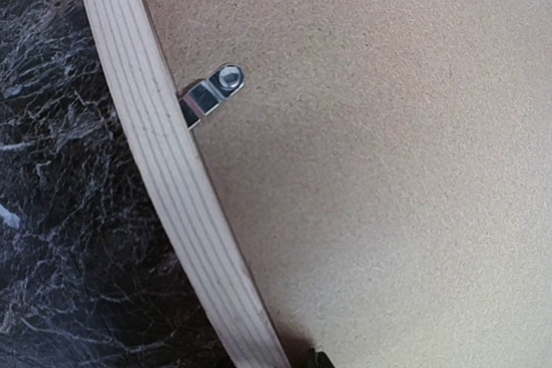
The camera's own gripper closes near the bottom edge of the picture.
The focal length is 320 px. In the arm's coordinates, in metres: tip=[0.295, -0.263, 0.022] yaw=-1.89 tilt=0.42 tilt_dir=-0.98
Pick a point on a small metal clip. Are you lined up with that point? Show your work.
Small metal clip: pixel (210, 93)
Going straight down, the gripper lands at: (273, 367)
Error right in the image ≈ -0.016 m
Error up in the image ≈ 0.084 m
Image right, in the arm's axes = (cos(yaw), sin(yaw)) = (cos(-1.89), sin(-1.89)) = (-0.314, -0.949)
Image up, in the arm's axes = (-sin(yaw), cos(yaw)) = (0.949, -0.314)
Move = error right × image right + error up × image up = -0.016 × (-0.314, -0.949) + 0.084 × (0.949, -0.314) = (0.085, -0.011) m
New position = tip + move = (0.295, -0.263) + (0.085, -0.011) = (0.380, -0.274) m
Length of the move = √(0.085² + (-0.011)²) = 0.086 m
Lined up (within 0.02 m)? 0.086 ≥ 0.02, so no
